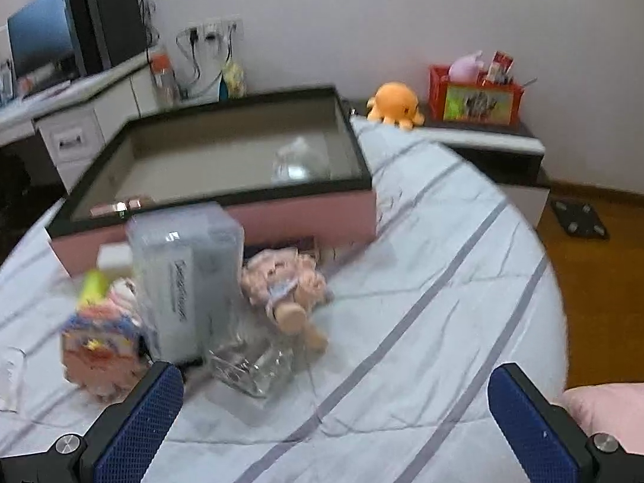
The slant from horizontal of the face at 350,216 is 87 deg.
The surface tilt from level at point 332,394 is 0 deg.
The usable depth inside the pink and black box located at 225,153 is 5.2 centimetres.
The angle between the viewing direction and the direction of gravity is 49 deg.
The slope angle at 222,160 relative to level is 1 deg.
